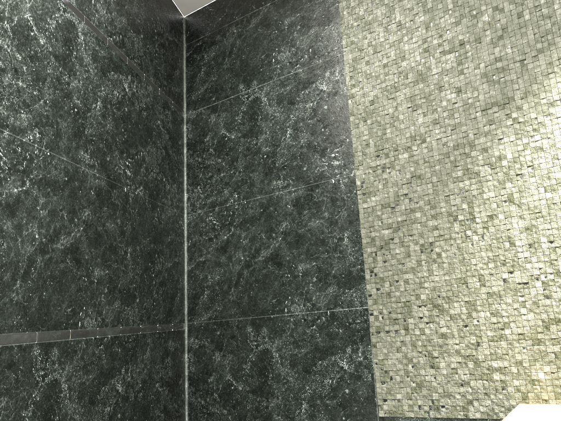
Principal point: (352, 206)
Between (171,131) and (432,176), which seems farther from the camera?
(171,131)

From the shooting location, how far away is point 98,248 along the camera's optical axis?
1.71 m

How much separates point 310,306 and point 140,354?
2.32 feet

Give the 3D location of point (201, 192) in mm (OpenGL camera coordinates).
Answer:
(-775, 73, -2468)

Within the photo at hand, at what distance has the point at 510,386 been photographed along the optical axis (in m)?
1.57

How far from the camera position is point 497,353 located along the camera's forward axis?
5.27 feet

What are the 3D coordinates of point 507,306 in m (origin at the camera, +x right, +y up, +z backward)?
(0.52, -0.34, -1.62)

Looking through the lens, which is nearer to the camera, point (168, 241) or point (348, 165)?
point (348, 165)

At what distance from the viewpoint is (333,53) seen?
2.16m

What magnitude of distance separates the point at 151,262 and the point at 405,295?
112 cm

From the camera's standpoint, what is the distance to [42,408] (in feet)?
4.49

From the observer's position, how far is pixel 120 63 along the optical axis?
199cm

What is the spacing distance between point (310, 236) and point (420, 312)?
59cm

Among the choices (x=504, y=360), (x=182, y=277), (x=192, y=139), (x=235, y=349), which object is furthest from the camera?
(x=192, y=139)

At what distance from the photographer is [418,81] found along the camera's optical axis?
6.27 ft

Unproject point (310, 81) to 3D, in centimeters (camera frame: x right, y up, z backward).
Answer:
(-19, 57, -220)

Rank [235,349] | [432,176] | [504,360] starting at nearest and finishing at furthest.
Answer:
1. [504,360]
2. [432,176]
3. [235,349]

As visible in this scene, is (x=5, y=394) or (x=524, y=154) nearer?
(x=5, y=394)

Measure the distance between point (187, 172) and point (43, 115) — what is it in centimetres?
107

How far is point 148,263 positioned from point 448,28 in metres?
1.58

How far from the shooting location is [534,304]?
5.16 feet

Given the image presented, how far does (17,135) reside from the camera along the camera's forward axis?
4.50 feet

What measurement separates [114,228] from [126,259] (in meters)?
0.14
